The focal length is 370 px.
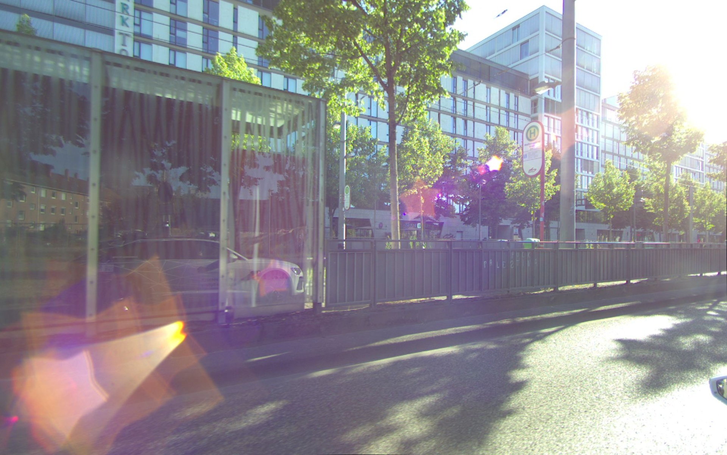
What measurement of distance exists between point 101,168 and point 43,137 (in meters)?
0.51

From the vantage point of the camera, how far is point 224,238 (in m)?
4.43

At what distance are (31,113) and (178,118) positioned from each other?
4.10 feet

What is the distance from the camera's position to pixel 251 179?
4559mm

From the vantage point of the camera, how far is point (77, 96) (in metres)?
3.68

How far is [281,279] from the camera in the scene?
4.76 m

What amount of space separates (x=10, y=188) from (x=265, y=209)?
2.35m

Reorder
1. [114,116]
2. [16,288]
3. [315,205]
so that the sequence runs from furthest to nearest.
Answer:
[315,205], [114,116], [16,288]

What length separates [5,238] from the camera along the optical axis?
340 centimetres

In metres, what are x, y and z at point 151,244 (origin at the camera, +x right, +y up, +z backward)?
(-2.29, -0.15, -3.97)

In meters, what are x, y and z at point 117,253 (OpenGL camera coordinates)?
(-2.56, -0.22, -3.84)

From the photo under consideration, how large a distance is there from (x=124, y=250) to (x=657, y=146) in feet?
42.0

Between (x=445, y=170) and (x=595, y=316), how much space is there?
1148 inches

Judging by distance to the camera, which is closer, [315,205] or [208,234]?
[208,234]

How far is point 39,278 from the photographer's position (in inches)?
138

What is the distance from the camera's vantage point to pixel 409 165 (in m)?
21.1

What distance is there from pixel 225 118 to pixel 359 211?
43.3m

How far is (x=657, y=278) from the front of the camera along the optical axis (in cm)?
951

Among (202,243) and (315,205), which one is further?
(315,205)

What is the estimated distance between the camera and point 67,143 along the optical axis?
3595 millimetres

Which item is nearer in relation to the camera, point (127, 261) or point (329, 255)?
point (127, 261)

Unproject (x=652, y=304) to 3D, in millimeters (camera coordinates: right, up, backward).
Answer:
(6118, -1518, -7964)

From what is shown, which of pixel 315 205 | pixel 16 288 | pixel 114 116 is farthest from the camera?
pixel 315 205
